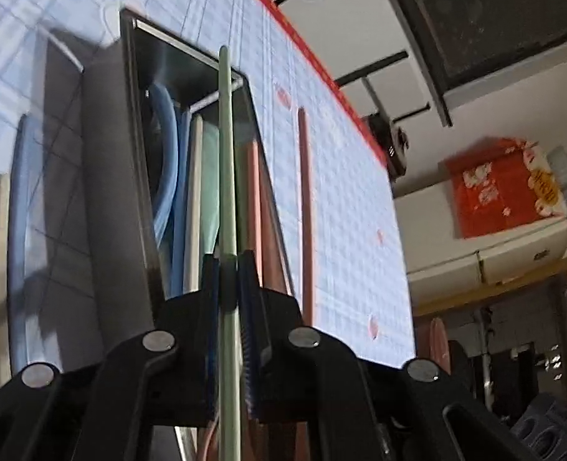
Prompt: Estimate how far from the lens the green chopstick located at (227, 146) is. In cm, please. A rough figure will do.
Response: It's roughly 15 cm from the lens.

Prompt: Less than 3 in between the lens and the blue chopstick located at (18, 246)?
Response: No

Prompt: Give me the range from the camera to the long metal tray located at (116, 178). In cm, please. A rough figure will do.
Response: The depth is 13 cm.

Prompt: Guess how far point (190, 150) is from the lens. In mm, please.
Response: Point (190, 150) sits about 178 mm away.

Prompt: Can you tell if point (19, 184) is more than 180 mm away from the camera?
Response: No

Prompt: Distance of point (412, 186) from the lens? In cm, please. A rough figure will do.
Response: Somewhere near 218 cm.

